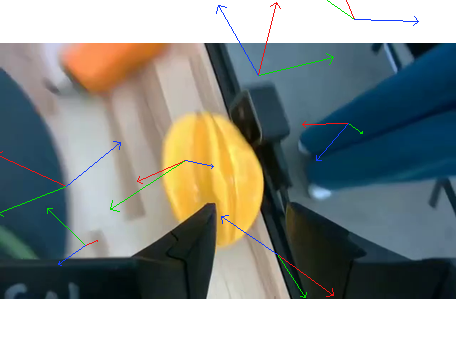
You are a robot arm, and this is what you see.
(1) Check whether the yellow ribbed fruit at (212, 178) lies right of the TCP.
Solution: nope
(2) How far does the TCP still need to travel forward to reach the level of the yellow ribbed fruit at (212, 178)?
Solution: 49 mm
